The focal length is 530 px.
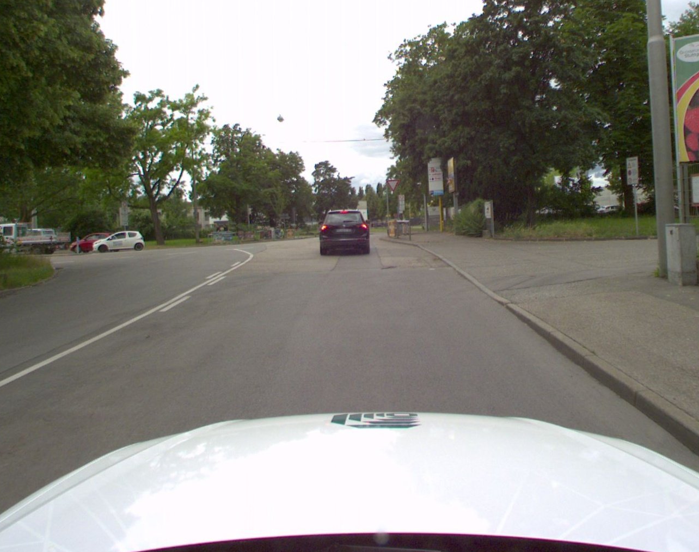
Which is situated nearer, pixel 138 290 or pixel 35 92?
pixel 138 290

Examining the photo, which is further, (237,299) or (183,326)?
(237,299)

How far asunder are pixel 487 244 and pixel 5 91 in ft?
54.0

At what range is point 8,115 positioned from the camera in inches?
699

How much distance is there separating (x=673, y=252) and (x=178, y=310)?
8005 mm

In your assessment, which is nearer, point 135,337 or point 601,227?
point 135,337

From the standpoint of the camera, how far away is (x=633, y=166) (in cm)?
3055

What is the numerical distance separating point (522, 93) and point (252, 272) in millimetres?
14015

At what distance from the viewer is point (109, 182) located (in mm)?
48790

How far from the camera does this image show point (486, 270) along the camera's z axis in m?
12.0

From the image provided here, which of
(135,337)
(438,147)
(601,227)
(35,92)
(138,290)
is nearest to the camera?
(135,337)

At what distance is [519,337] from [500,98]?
18.3m

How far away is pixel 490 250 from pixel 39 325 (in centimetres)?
1272

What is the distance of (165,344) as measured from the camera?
6805 millimetres

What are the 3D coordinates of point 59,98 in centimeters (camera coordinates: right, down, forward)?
(-901, -549, 1625)

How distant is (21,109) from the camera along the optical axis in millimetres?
15867

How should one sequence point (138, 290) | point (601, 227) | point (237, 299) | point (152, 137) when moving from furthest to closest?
point (152, 137)
point (601, 227)
point (138, 290)
point (237, 299)

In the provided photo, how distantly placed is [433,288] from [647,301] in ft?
13.1

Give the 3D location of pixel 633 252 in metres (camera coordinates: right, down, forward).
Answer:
(7.30, -0.62, 13.29)

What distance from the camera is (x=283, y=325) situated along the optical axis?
7497mm

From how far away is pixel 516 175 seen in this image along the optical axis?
25.8m

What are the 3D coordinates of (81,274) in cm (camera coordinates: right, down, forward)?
(-904, -11, 1835)

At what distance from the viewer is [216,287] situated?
1186 cm
